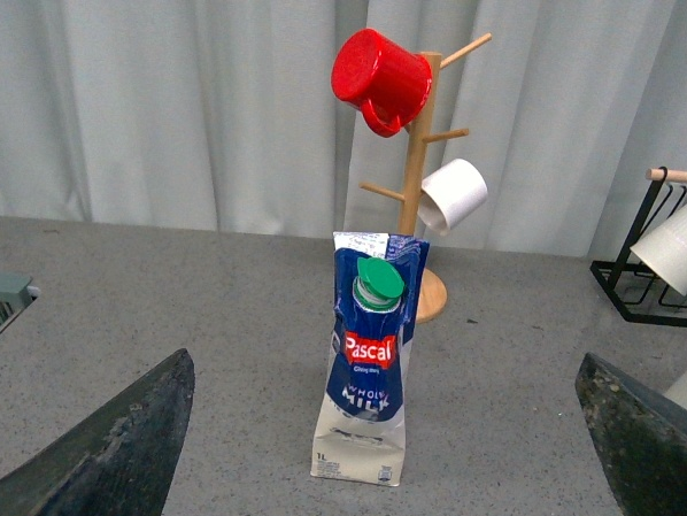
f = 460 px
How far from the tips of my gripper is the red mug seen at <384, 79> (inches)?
14.1 inches

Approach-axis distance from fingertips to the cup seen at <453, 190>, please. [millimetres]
417 millimetres

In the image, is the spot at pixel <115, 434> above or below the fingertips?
below

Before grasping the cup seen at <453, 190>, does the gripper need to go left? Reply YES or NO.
NO

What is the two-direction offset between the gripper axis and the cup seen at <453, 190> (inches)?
right: 4.6 inches, down: 3.9 inches

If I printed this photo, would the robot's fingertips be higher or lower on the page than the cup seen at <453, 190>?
lower

